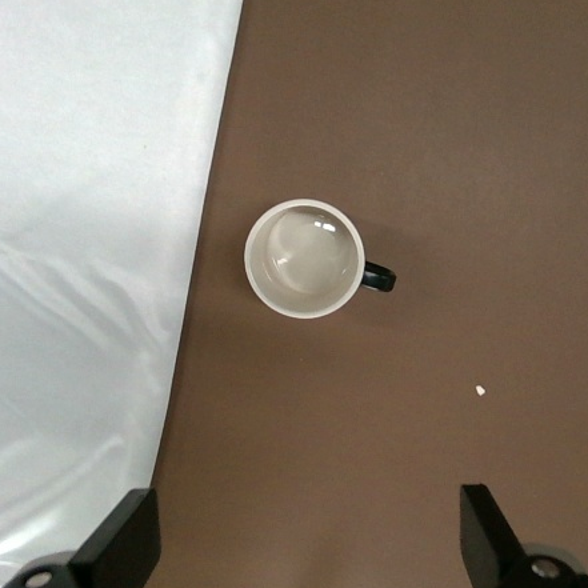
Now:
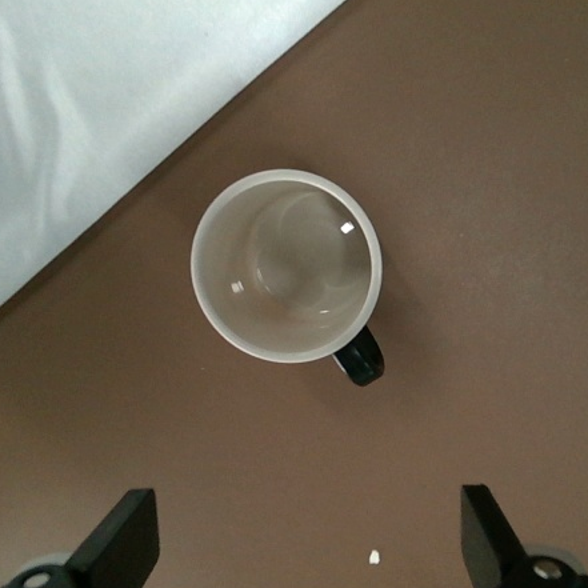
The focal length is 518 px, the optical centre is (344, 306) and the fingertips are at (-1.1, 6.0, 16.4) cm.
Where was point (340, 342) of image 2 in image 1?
[359, 276]
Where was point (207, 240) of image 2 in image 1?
[255, 276]
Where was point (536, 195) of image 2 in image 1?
[403, 120]
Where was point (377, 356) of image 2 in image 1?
[385, 269]
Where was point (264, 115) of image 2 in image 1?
[228, 195]
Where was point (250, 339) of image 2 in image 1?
[311, 310]
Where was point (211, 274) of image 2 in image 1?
[269, 292]
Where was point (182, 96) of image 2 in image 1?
[178, 221]
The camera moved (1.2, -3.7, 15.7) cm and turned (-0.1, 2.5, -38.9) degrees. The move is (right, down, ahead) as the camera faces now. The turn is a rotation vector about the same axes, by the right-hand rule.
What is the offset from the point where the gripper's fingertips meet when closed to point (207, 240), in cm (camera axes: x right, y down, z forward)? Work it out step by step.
Match in image 1: (255, 276)
Lens distortion: small
Corrected for the turn = (255, 276) rotated by (0.1, -2.5, 38.9) degrees = (273, 218)
Parallax in x = 273 − 207 = 66 px
Pixels from centre = 273 − 344 = -71 px
Depth = (focal length × move right − pixels from centre × move ahead) ÷ parallax = (518 × 1.2 − (-71) × 15.7) ÷ 66 = (621.6 − (-1114.7)) ÷ 66 = 1736.3 ÷ 66 = 26.3 cm
Right of the camera = (x − centre x) × depth ÷ focal length = (207 − 344) × 26.3 ÷ 518 = -7.0 cm
Down from the camera = (y − centre y) × depth ÷ focal length = (240 − 306) × 26.3 ÷ 518 = -3.4 cm
From the fingertips = (right, down, depth) − fingertips = (-7.0, -3.4, 26.3) − (-1.1, 6.0, 16.4) = (-5.9, -9.4, 9.9) cm
Is that point where the fingertips would close? no
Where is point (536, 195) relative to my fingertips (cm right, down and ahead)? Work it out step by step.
Match in image 1: (403, 120)
Lens distortion: small
Corrected for the turn = (403, 120) rotated by (0.1, -2.5, 38.9) degrees = (485, 191)
Parallax in x = 485 − 536 = -51 px
Pixels from centre = 485 − 344 = 141 px
Depth = (focal length × move right − pixels from centre × move ahead) ÷ parallax = (518 × 1.2 − 141 × 15.7) ÷ (-51) = (621.6 − 2213.7) ÷ (-51) = -1592.1 ÷ (-51) = 31.2 cm
Right of the camera = (x − centre x) × depth ÷ focal length = (536 − 344) × 31.2 ÷ 518 = 11.6 cm
Down from the camera = (y − centre y) × depth ÷ focal length = (195 − 306) × 31.2 ÷ 518 = -6.7 cm
From the fingertips = (right, down, depth) − fingertips = (11.6, -6.7, 31.2) − (-1.1, 6.0, 16.4) = (12.7, -12.7, 14.8) cm
Is that point where the fingertips would close? no
